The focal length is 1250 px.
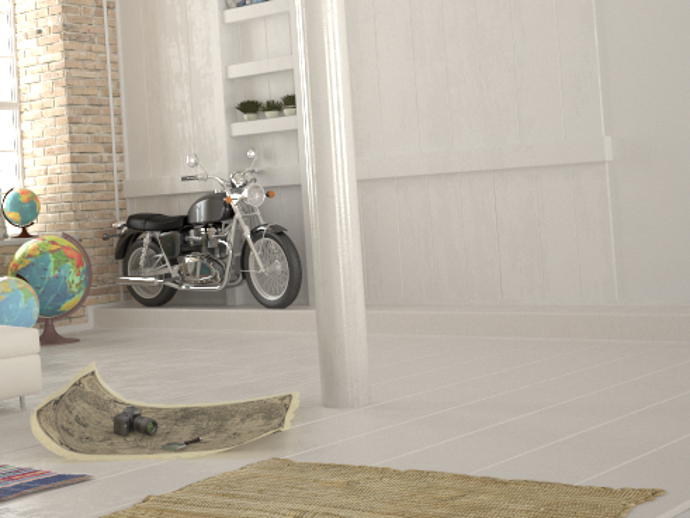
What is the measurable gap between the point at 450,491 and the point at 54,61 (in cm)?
772

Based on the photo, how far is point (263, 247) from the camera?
418 inches

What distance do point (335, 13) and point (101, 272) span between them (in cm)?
574

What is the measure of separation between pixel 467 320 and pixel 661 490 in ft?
15.4

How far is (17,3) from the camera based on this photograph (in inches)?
440

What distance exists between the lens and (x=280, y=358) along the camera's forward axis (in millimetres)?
8230

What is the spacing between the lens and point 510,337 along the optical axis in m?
8.70

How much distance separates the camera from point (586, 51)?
29.0 feet

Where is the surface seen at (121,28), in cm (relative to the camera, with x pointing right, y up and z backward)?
(-207, 214, -1141)

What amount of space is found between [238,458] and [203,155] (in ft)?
20.4

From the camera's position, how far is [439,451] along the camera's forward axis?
16.4 ft

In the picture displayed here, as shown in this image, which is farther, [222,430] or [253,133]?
[253,133]

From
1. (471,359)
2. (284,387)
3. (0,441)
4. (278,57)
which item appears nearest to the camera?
(0,441)

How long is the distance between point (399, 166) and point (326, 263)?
147 inches

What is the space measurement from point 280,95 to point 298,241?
1223 millimetres

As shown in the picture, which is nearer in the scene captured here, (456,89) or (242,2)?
(456,89)

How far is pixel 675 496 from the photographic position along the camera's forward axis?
4.16 metres

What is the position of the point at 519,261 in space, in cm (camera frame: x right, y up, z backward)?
(122, 0, -926)

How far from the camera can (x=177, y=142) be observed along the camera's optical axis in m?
11.1

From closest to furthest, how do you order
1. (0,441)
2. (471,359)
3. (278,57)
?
(0,441)
(471,359)
(278,57)

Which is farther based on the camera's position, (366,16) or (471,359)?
(366,16)

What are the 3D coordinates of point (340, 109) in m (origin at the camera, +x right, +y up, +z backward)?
(-0.02, 0.72, -6.06)

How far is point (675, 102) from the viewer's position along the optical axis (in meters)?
8.55
